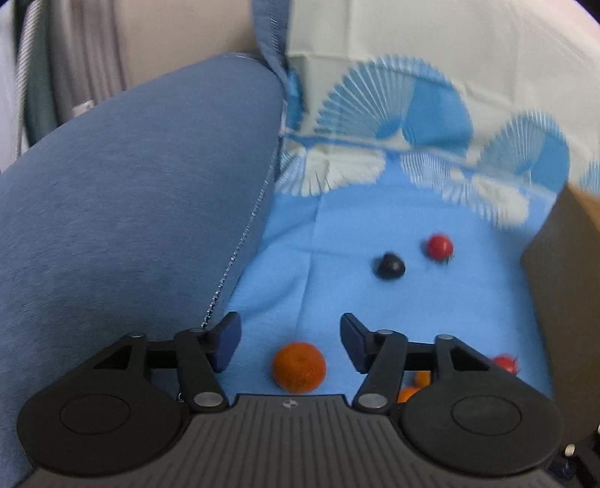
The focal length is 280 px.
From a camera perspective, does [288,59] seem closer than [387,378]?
No

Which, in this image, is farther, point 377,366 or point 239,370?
point 239,370

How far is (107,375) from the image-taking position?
6.0 centimetres

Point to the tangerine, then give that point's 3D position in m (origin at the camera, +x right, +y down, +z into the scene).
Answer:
(299, 367), at (0.005, 0.078, 0.180)

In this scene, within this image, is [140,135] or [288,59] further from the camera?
[288,59]

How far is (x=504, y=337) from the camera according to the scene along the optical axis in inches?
8.74

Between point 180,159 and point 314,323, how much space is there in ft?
0.551

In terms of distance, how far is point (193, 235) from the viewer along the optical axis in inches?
6.39

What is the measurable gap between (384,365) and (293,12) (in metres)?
0.487

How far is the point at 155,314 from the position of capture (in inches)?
4.89

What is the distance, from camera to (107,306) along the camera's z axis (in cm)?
9.6

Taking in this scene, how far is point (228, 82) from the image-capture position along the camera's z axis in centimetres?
26.5

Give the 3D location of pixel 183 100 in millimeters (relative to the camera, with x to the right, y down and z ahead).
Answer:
(-91, -126, 197)

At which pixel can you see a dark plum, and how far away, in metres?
(391,265), 0.262 metres

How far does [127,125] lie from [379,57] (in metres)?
0.380

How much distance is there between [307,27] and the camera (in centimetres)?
33.3

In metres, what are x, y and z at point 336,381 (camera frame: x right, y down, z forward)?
(0.034, 0.101, 0.200)

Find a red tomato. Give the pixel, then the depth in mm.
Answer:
(440, 246), 282 mm

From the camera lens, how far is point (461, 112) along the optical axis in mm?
367

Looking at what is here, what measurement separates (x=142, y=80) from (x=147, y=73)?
28mm
